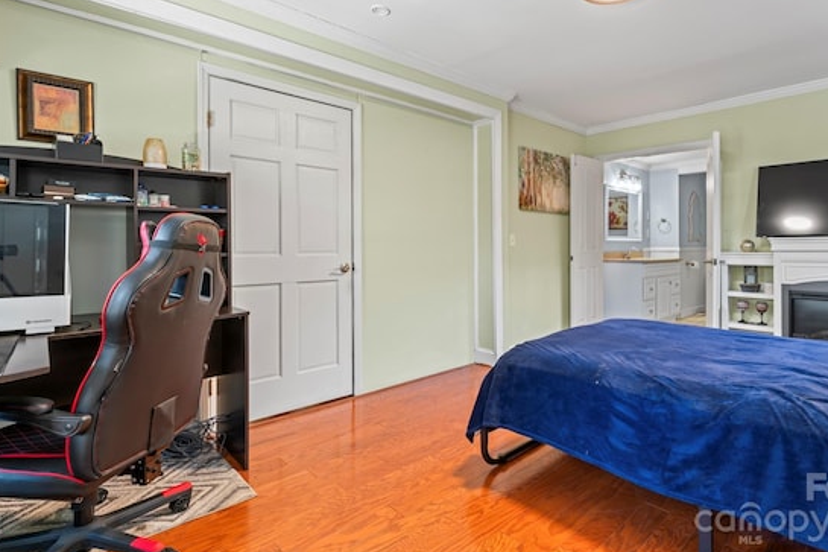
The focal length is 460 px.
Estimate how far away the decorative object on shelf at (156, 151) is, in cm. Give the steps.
Edges: (155, 137), (155, 168)
True span ≈ 15.7 cm
Span in the image = 168 - 137 = 31 px
Distance from the camera = focal length × true span / span in the image = 460 × 15.7 / 31 = 233.0 cm
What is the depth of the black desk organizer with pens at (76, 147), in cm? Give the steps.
Edges: (54, 147), (103, 147)
True span ≈ 22.5 cm
Span in the image = 103 - 54 = 49 px
Distance from the camera = focal length × true span / span in the image = 460 × 22.5 / 49 = 211.2 cm
